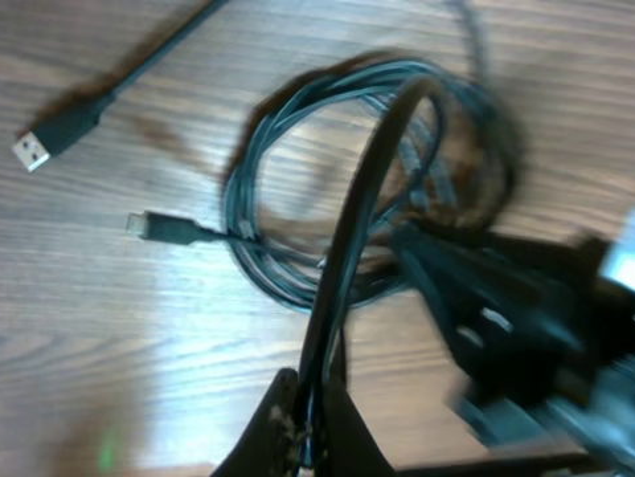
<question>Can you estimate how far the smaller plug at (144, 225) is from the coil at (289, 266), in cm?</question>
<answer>8.5 centimetres</answer>
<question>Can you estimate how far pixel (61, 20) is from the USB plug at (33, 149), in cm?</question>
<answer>5.5 centimetres</answer>
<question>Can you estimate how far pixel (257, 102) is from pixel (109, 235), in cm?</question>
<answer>10.3 centimetres</answer>
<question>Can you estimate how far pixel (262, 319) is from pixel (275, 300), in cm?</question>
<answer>2.1 centimetres</answer>
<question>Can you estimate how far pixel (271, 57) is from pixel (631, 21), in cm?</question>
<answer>18.4 centimetres</answer>
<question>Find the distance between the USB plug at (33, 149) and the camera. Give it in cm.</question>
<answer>18.3 centimetres</answer>
